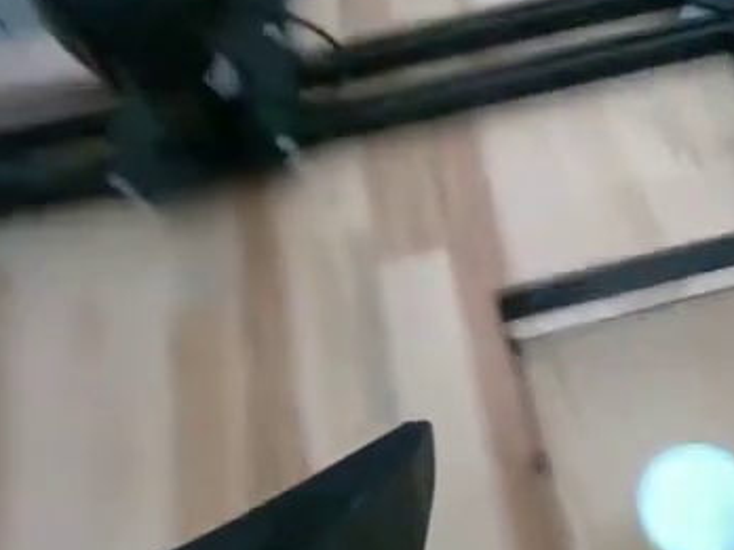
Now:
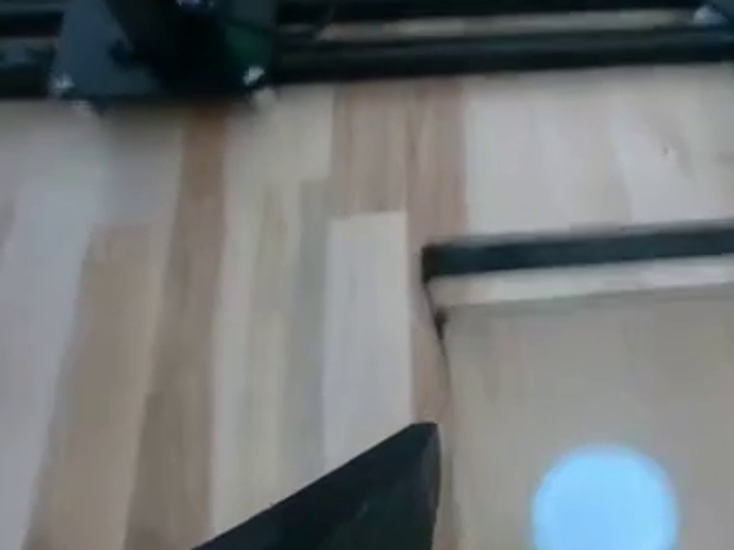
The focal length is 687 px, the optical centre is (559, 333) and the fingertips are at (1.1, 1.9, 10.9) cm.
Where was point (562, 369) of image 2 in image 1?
[631, 380]
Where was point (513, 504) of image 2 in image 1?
[617, 506]
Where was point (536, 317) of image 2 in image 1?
[599, 335]
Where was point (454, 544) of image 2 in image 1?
[566, 545]
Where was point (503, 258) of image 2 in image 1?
[568, 293]
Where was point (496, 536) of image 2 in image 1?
[606, 535]
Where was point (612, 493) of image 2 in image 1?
[702, 486]
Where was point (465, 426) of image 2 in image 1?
[556, 443]
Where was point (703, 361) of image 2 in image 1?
out of view
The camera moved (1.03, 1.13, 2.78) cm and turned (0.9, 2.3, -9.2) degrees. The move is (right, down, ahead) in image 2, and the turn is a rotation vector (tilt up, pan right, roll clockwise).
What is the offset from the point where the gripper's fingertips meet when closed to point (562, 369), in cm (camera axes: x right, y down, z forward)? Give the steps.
In image 1: (631, 380)
Lens distortion: small
Without the rotation = (631, 380) rotated by (-0.9, -2.3, 9.2) degrees = (594, 399)
Shift in x = 594 − 562 = 32 px
Pixels from centre = 594 − 559 = 35 px
Depth = (focal length × move right − pixels from centre × move ahead) ÷ shift = (687 × 1.03 − 35 × 2.78) ÷ 32 = (707.61 − 97.3) ÷ 32 = 610.31 ÷ 32 = 19.1 cm
Right of the camera = (x − centre x) × depth ÷ focal length = (562 − 559) × 19.1 ÷ 687 = 0.1 cm
Down from the camera = (y − centre y) × depth ÷ focal length = (369 − 333) × 19.1 ÷ 687 = 1.0 cm
Offset = (right, down, depth) − fingertips = (0.1, 1.0, 19.1) − (1.1, 1.9, 10.9) = (-1.0, -0.9, 8.2) cm
Between the fingers? no
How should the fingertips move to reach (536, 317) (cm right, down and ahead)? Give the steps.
In image 1: (599, 335)
Lens distortion: small
Without the rotation = (599, 335) rotated by (-0.9, -2.3, 9.2) degrees = (570, 350)
Shift in x = 570 − 536 = 34 px
Pixels from centre = 570 − 559 = 11 px
Depth = (focal length × move right − pixels from centre × move ahead) ÷ shift = (687 × 1.03 − 11 × 2.78) ÷ 34 = (707.61 − 30.58) ÷ 34 = 677.03 ÷ 34 = 19.9 cm
Right of the camera = (x − centre x) × depth ÷ focal length = (536 − 559) × 19.9 ÷ 687 = -0.7 cm
Down from the camera = (y − centre y) × depth ÷ focal length = (317 − 333) × 19.9 ÷ 687 = -0.5 cm
Offset = (right, down, depth) − fingertips = (-0.7, -0.5, 19.9) − (1.1, 1.9, 10.9) = (-1.8, -2.4, 9.0) cm
Between the fingers? no
